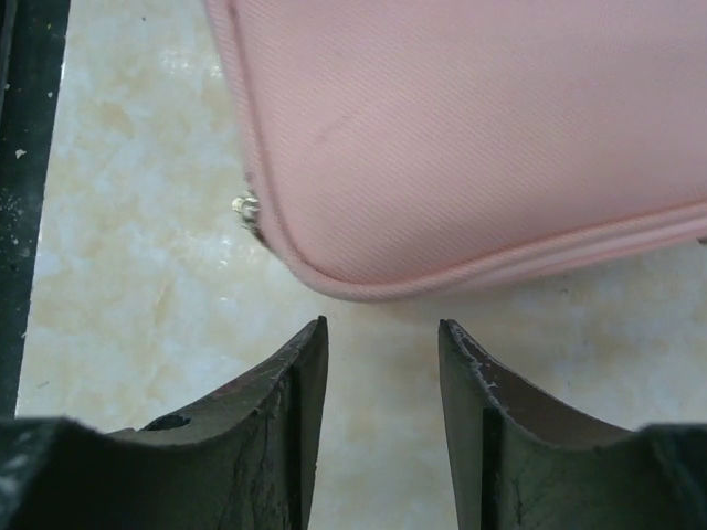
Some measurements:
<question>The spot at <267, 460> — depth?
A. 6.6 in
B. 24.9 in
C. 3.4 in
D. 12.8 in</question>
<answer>C</answer>
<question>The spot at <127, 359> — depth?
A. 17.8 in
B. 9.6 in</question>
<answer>B</answer>
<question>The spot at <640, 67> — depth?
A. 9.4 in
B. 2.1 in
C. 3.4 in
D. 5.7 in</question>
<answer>D</answer>
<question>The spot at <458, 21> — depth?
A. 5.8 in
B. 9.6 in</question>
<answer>A</answer>
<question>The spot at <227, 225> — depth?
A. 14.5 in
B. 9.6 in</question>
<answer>B</answer>
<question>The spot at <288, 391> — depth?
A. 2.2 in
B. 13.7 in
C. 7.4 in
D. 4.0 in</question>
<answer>D</answer>
